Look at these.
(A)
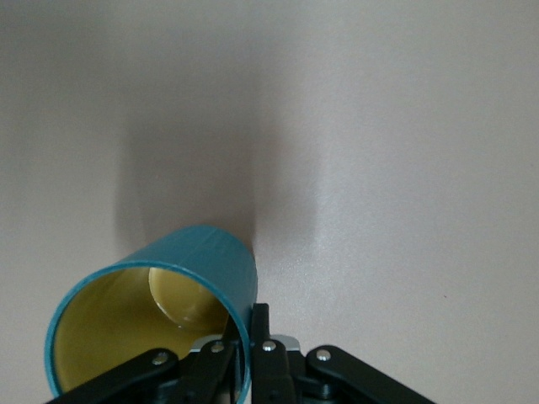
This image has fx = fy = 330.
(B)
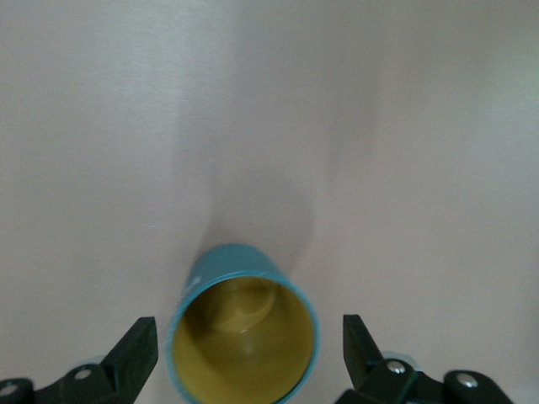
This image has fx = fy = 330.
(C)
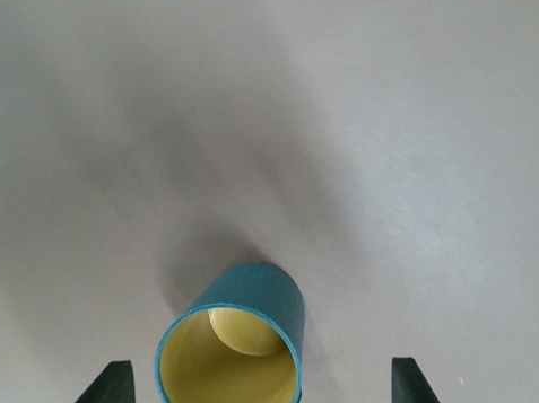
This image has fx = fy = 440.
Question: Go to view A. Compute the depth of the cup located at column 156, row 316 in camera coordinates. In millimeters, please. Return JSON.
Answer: {"value_mm": 199}

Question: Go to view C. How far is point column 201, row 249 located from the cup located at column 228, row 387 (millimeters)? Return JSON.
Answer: {"value_mm": 99}

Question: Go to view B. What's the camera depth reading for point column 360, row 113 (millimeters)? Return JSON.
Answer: {"value_mm": 269}

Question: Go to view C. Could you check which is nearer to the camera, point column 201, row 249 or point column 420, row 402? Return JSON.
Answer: {"value": "point column 420, row 402"}

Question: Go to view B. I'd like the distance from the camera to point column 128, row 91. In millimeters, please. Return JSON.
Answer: {"value_mm": 235}

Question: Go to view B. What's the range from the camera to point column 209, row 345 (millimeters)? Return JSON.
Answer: {"value_mm": 234}

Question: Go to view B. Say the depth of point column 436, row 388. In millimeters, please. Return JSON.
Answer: {"value_mm": 100}

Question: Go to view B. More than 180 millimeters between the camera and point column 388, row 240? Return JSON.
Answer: {"value": true}

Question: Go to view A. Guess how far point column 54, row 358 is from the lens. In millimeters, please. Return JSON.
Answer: {"value_mm": 127}

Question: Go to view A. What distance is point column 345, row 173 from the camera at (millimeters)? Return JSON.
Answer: {"value_mm": 214}

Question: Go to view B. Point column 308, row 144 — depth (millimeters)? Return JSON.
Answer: {"value_mm": 263}

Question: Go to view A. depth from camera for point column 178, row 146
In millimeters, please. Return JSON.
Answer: {"value_mm": 210}

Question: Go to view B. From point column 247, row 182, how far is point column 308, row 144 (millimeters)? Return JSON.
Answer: {"value_mm": 58}

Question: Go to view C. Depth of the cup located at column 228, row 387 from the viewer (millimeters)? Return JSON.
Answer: {"value_mm": 275}

